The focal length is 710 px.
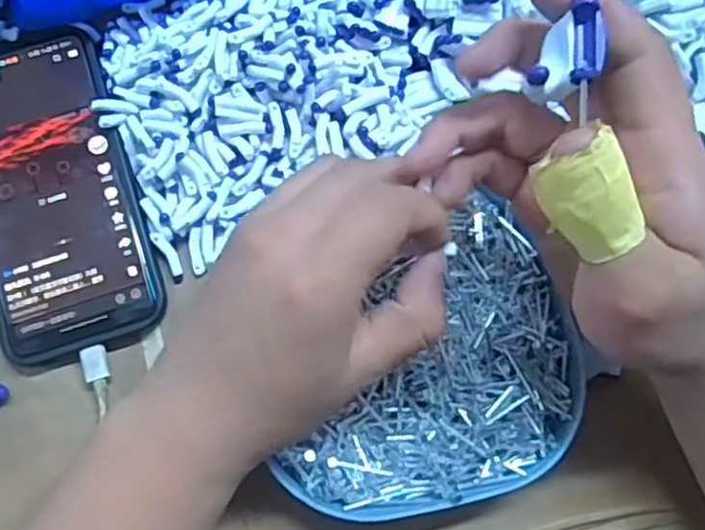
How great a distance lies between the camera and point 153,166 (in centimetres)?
33.1

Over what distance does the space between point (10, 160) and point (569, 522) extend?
308 mm

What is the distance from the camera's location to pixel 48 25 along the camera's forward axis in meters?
0.351

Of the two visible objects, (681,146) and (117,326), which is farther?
(117,326)

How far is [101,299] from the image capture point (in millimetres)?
322

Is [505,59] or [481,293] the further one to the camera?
[481,293]

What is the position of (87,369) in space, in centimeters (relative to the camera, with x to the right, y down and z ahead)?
(-12.0, 4.7, 31.5)

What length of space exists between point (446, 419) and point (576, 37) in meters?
0.163

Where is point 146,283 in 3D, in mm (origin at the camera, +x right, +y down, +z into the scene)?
(-96, 9, 325)

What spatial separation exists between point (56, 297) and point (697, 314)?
10.20 inches

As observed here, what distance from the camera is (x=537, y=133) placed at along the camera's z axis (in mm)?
256

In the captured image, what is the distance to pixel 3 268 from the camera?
0.320 metres

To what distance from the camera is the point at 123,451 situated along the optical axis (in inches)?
9.98

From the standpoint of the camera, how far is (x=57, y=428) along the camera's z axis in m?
0.311

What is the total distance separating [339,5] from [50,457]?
0.846ft

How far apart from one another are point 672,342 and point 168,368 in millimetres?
172

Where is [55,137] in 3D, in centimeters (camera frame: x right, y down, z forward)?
(-14.7, -6.3, 33.6)

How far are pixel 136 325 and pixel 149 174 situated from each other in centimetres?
7.2

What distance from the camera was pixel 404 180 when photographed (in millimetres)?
261

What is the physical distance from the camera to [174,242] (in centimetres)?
33.5

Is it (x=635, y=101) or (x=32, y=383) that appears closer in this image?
(x=635, y=101)
